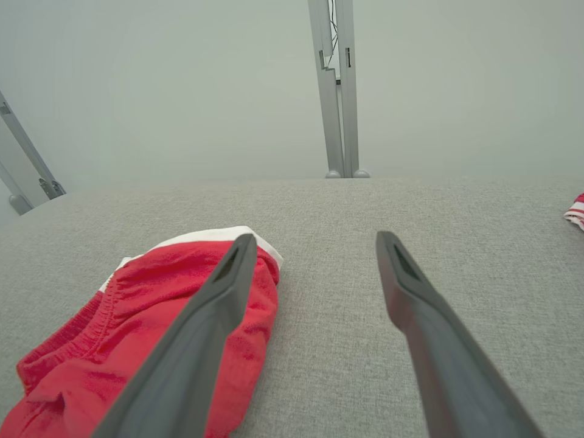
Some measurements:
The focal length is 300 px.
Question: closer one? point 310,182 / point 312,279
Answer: point 312,279

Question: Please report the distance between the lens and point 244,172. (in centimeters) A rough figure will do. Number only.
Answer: 81

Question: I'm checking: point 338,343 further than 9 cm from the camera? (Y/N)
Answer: Y

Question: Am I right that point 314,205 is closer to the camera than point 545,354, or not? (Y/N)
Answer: N

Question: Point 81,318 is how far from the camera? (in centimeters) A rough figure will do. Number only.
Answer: 23

